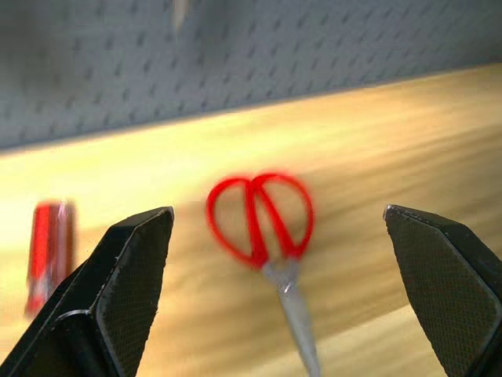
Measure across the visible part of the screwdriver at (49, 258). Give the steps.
True span ≈ 3.1 cm
Edge pixels: (29, 257), (73, 261)
Span in the image = √((73 - 29)² + (261 - 257)²) = 44 px
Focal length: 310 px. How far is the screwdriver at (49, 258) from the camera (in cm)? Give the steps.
Distance = focal length × true span / span in the image = 310 × 3.1 / 44 = 21.8 cm
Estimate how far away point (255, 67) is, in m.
0.326
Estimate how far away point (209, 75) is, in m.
0.316
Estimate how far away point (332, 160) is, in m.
0.299
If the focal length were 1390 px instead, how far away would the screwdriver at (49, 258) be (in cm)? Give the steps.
Distance = focal length × true span / span in the image = 1390 × 3.1 / 44 = 97.9 cm
